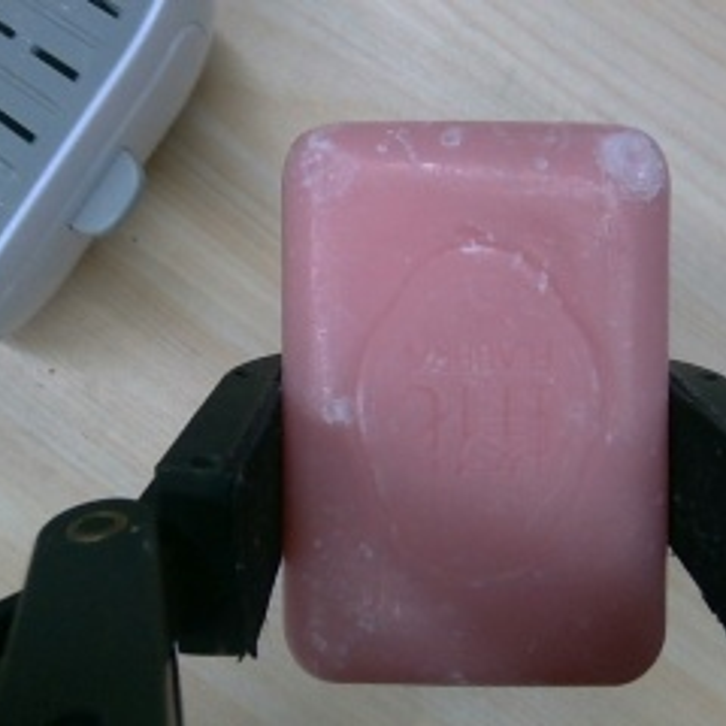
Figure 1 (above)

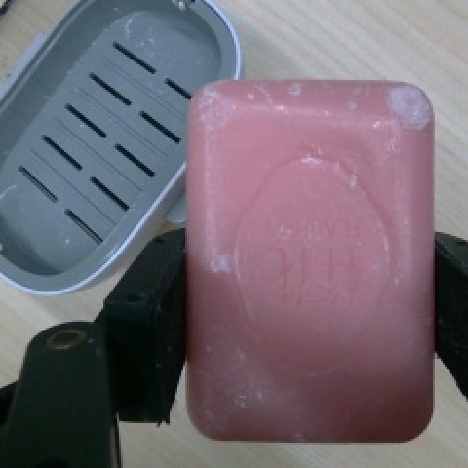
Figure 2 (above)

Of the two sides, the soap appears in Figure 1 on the right.
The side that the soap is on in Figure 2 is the right.
